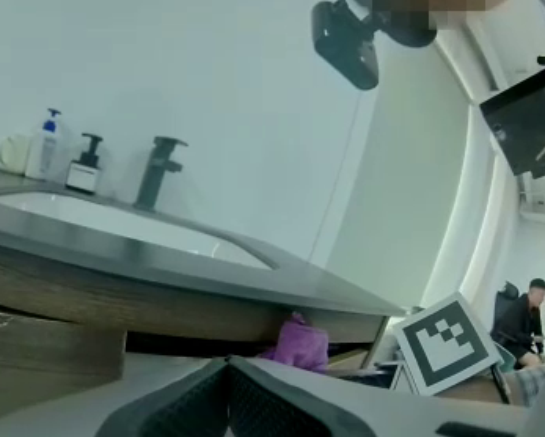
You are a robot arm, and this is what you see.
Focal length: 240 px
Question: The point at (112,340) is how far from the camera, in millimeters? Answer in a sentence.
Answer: The distance from the camera to the point at (112,340) is 162 mm.

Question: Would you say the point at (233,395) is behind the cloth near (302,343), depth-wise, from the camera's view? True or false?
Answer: False.

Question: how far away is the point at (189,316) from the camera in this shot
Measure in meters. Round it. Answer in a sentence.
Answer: Relative to the camera, the point at (189,316) sits at a depth of 0.19 m.

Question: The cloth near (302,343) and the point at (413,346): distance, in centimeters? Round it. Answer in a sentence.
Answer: The 3D distance between the cloth near (302,343) and the point at (413,346) comes to 11 cm.

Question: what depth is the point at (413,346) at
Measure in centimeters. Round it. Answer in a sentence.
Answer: The point at (413,346) is at a depth of 16 cm.

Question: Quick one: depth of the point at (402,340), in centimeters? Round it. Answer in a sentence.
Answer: The point at (402,340) is at a depth of 17 cm.

